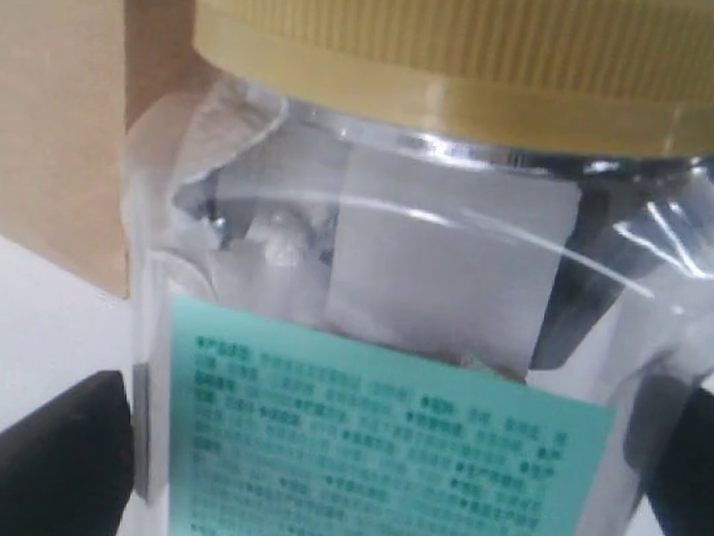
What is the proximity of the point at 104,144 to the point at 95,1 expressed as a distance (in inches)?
1.59

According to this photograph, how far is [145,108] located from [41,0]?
0.032 m

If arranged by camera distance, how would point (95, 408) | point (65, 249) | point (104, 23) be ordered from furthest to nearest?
point (65, 249), point (104, 23), point (95, 408)

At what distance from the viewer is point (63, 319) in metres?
0.224

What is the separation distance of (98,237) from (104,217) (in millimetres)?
13

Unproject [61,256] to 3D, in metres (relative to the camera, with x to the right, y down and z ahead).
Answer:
(-0.096, -0.004, 0.217)

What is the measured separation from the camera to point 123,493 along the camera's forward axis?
4.55 inches

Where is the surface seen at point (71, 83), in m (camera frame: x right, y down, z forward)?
(-0.062, -0.040, 0.144)

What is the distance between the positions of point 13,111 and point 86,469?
99 millimetres

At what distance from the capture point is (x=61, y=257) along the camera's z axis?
218mm

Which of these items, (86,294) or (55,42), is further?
(86,294)

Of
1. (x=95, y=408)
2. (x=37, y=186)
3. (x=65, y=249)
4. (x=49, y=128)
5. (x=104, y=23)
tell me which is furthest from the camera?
(x=65, y=249)

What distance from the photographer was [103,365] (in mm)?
220

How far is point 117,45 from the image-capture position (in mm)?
131

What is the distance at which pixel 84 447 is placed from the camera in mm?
102

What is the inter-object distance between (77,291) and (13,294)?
0.019 m

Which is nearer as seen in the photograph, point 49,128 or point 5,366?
point 49,128

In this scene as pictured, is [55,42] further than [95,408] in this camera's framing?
Yes

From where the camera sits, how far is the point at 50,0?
0.419 feet

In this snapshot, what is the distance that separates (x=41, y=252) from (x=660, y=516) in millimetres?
197

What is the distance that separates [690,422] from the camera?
100 mm

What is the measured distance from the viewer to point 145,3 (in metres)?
0.131

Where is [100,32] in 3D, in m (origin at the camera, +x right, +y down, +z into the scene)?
(-0.051, -0.047, 0.130)
